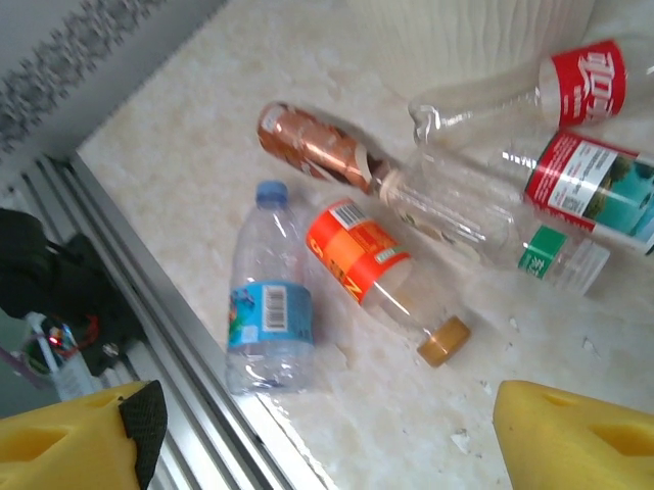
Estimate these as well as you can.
Q1. For this image, is the camera closer to the blue-label bottle seen at (268, 307) or not, when compared with pixel (51, 57)? Answer yes or no.
A1. Yes.

Q2. Estimate how far from the lens pixel (232, 311) is. (Unit: inches)
A2. 12.9 inches.

Q3. Quick one: depth of pixel (388, 104)? (Unit: inches)
A3. 17.2 inches.

